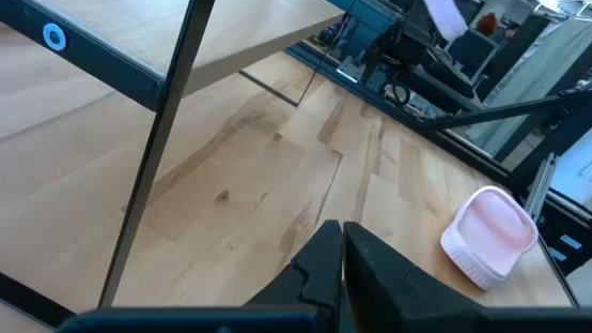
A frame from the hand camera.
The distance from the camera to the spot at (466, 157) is 714 millimeters.
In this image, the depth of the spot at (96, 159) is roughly 232 millimeters.
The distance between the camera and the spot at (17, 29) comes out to 123 millimeters.
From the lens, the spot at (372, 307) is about 71 millimeters away.
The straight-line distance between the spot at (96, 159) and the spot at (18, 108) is 65 millimeters.
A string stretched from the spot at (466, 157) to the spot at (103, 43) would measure 730 millimeters.
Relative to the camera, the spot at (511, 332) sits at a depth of 33 millimeters.
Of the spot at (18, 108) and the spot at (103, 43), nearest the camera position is the spot at (103, 43).
